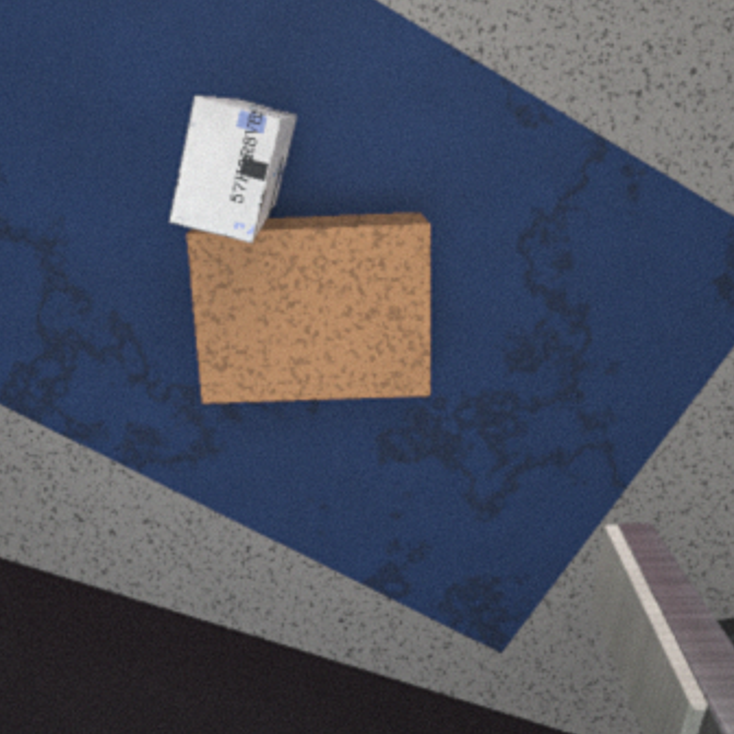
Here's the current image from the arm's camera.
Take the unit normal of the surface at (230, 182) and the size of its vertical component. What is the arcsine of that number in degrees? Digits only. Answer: 90
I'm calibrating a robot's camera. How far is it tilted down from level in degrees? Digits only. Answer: 69
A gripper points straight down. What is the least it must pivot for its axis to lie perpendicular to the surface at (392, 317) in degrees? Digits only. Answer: 0
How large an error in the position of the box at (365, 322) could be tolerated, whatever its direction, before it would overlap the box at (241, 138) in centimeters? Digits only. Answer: 1.2
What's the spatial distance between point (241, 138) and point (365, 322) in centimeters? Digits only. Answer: 17.8
